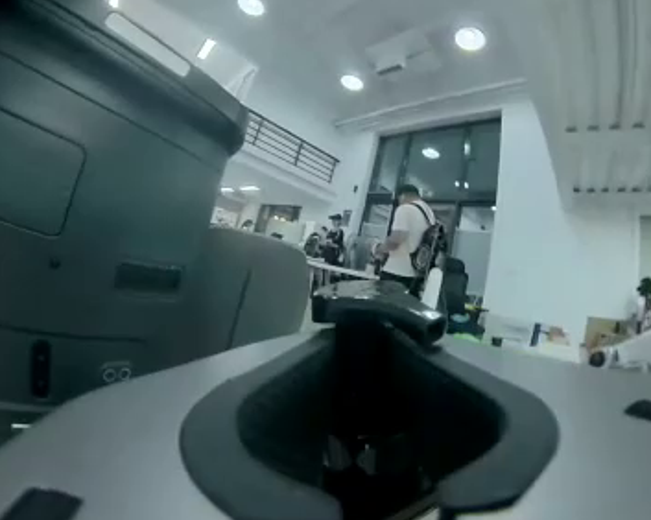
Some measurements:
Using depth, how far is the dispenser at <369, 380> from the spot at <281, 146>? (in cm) 608.5 cm.
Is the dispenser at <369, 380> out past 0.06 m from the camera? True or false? True.
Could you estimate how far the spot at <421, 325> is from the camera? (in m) 0.087 m.
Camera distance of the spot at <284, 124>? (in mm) 5519 mm.
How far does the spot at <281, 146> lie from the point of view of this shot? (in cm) 558.7 cm.
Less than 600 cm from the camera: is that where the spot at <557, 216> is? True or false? True.
